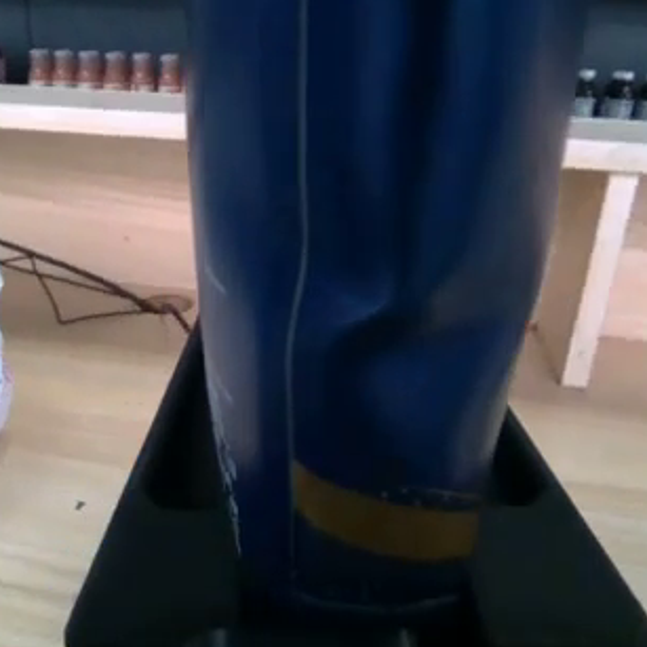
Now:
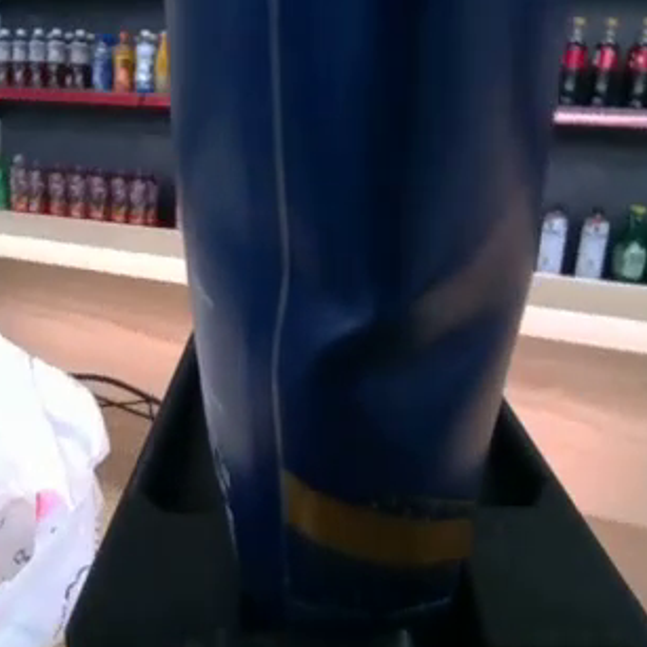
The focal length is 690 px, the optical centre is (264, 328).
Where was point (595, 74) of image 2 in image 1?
out of view
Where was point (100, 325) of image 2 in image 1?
out of view
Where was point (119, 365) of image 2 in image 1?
out of view
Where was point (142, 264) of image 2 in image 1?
[7, 116]
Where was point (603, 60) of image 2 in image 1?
out of view
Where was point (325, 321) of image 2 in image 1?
on the gripper
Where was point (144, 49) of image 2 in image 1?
out of view
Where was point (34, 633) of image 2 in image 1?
out of view
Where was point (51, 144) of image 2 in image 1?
out of view
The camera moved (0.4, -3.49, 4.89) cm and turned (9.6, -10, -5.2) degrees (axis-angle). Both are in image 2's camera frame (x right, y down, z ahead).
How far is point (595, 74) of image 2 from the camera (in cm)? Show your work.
Match in image 1: out of view, so can't triangulate
Depth ≈ 174.9 cm
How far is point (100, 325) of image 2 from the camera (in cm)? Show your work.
Match in image 1: out of view, so can't triangulate
Depth ≈ 67.6 cm
